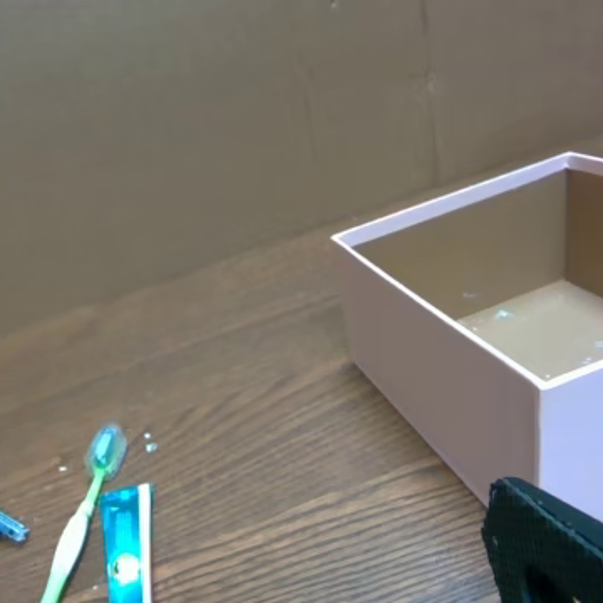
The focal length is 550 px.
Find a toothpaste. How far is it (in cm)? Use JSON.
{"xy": [124, 545], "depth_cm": 29.7}
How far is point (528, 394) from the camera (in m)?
0.200
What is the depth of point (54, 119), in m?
0.518
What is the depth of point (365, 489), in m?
0.300
